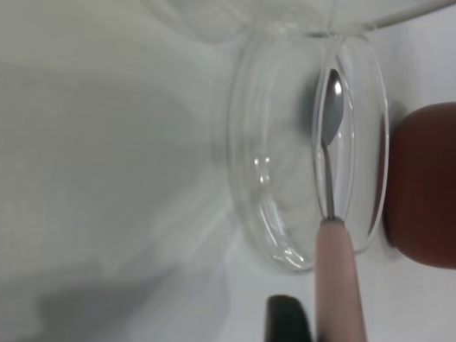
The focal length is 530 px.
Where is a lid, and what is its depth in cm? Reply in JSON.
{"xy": [276, 99], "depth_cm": 18.8}
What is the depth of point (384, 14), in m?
0.286
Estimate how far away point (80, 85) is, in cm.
11.5
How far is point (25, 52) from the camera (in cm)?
10.3
